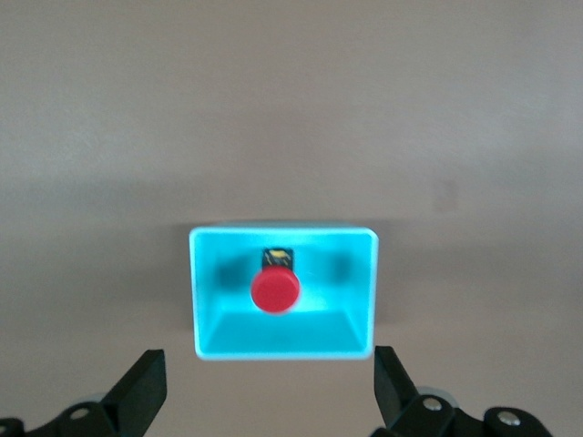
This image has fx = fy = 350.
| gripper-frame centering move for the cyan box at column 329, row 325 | 0.044 m right and 0.053 m down |
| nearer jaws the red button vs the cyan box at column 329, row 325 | The red button |
